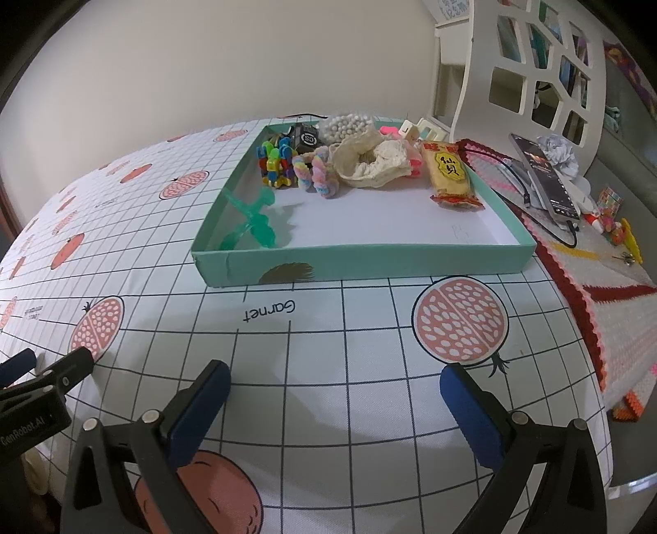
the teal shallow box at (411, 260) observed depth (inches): 5.5
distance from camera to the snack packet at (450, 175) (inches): 7.6
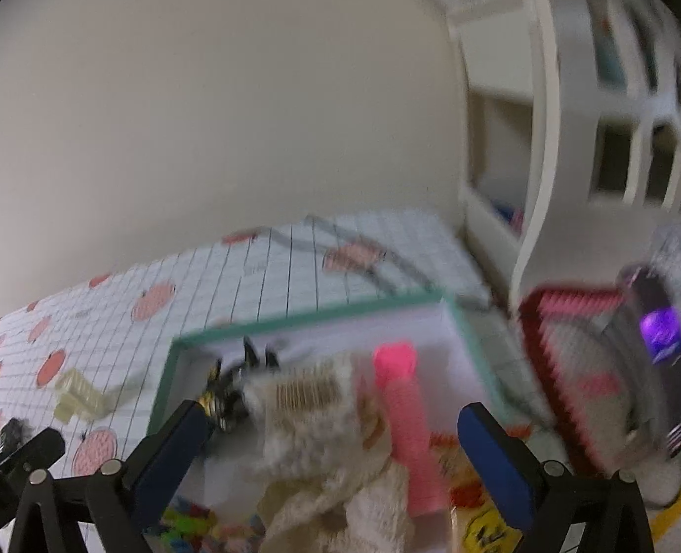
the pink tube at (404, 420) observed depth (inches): 5.9
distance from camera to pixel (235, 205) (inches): 18.3
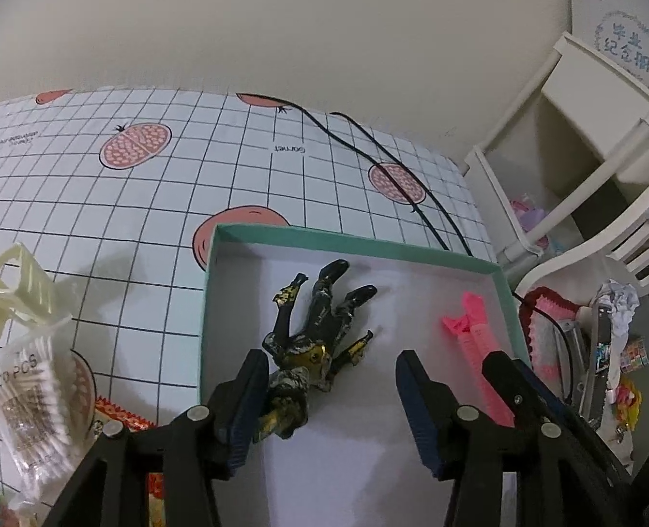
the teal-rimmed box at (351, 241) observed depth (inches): 7.4
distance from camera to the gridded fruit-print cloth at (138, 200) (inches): 7.2
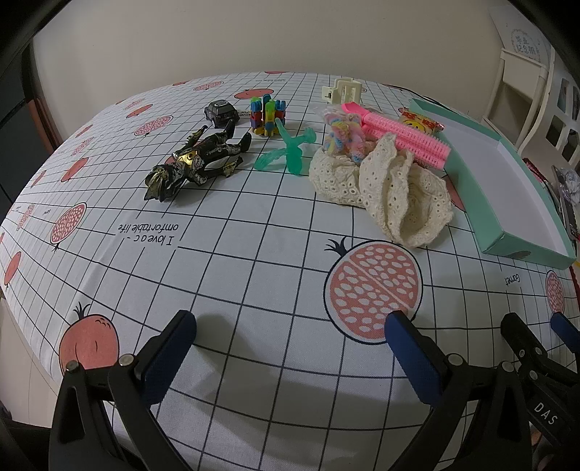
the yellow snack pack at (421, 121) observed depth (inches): 7.2
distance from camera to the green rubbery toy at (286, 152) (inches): 7.0
